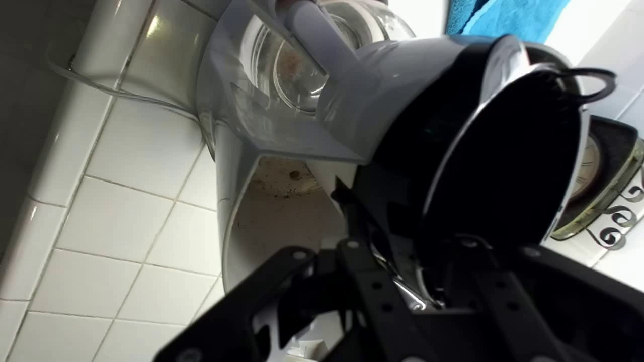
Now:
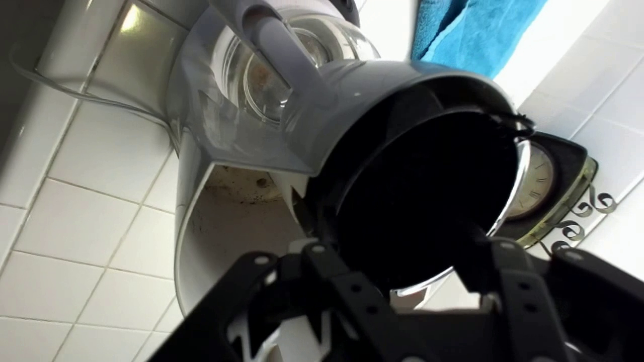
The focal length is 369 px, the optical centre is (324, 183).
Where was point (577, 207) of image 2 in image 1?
[628, 191]
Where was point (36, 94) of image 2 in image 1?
[72, 92]
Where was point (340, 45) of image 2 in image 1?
[369, 28]
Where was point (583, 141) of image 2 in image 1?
[631, 121]
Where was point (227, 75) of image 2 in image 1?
[256, 66]
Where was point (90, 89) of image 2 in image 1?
[124, 86]
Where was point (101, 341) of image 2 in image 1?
[140, 335]
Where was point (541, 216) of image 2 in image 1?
[587, 202]
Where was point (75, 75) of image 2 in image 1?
[109, 72]
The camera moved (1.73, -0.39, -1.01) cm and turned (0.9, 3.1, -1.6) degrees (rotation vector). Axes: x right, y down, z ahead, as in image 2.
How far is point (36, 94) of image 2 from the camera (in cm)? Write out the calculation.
In image 1: (72, 92)
Lens distortion: small
With the camera's turn undone = (72, 92) rotated by (-0.9, -3.1, 1.6) degrees = (45, 87)
Disparity in x = 45 − 36 = 9 px, too small to triangulate
Depth by eye ≈ 36.9 cm
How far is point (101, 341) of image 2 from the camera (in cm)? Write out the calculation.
In image 1: (140, 335)
Lens distortion: small
With the camera's turn undone = (140, 335) rotated by (-0.9, -3.1, 1.6) degrees = (109, 341)
Disparity in x = 109 − 101 = 8 px, too small to triangulate
Depth by eye ≈ 56.9 cm
